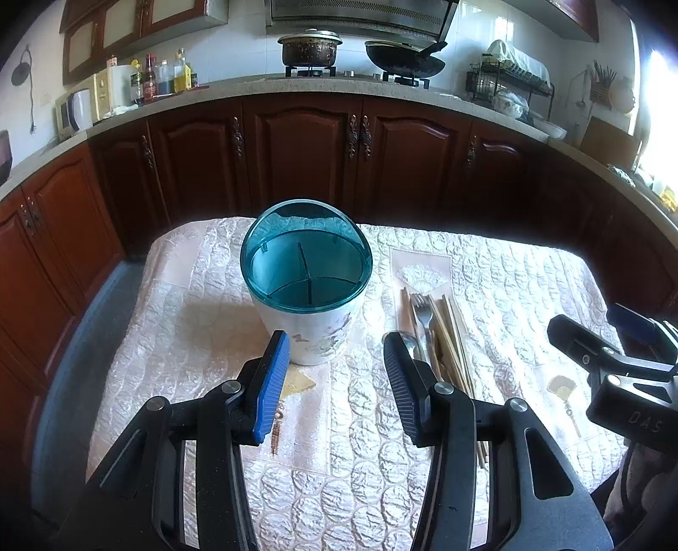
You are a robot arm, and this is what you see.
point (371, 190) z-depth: 93 cm.
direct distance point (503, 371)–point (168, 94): 149 cm.
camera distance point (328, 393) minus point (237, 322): -5 cm.
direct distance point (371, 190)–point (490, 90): 88 cm.
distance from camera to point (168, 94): 80 cm.
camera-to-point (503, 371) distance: 27 cm.
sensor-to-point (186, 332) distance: 28 cm.
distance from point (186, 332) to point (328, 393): 19 cm.
